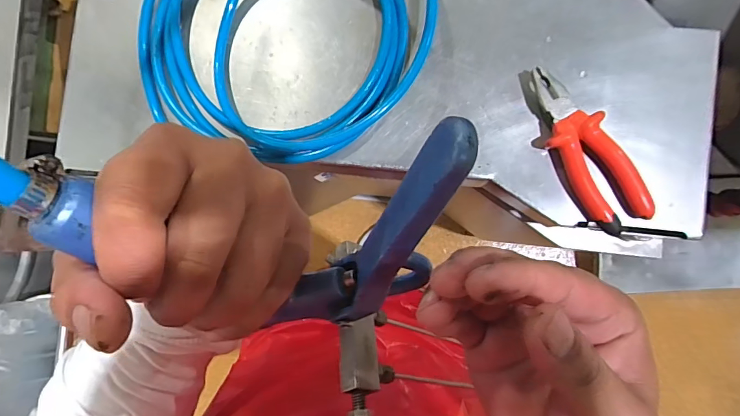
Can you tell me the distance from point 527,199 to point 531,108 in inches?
4.06

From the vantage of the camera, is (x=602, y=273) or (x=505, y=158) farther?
(x=602, y=273)

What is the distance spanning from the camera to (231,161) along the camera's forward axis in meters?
0.173

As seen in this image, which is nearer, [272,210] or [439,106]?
[272,210]

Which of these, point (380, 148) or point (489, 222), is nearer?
point (380, 148)

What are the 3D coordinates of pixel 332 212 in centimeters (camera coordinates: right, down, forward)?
(-11.9, 1.3, 133.0)

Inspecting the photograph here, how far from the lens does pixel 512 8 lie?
47.9 cm

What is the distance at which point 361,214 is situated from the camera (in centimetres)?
134.9

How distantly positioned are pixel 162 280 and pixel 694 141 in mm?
510

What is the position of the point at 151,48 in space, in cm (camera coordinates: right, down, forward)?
(-26.4, -19.2, 51.2)

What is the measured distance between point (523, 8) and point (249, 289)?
18.11 inches

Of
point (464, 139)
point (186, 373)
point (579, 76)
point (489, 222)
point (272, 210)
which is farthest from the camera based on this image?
point (489, 222)

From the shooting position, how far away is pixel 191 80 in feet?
1.676

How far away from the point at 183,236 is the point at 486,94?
415 mm

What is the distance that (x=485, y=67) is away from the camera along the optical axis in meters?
0.486

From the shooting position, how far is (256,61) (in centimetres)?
51.9

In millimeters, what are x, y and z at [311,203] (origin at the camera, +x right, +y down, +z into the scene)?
(-181, -13, 1312)

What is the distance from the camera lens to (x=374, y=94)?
0.483 m

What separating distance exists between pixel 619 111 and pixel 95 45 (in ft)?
2.037

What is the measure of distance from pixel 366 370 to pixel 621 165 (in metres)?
0.362

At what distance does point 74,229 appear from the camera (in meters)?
0.138

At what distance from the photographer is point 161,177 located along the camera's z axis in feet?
0.490

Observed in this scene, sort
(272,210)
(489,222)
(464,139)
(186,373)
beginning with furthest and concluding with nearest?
(489,222), (186,373), (272,210), (464,139)
